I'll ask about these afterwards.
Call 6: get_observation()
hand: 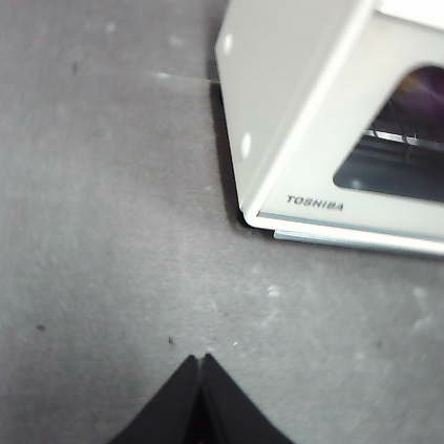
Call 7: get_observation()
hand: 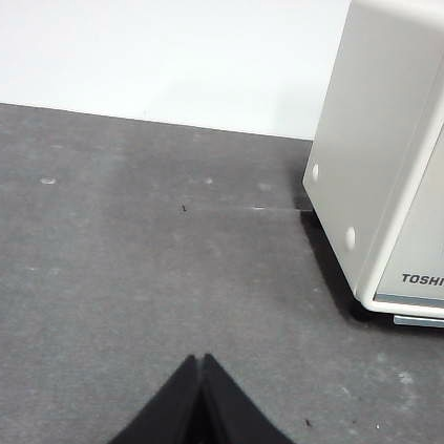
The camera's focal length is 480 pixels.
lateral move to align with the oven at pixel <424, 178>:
0.128 metres right
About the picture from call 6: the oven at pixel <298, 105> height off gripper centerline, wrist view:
0.055 metres up
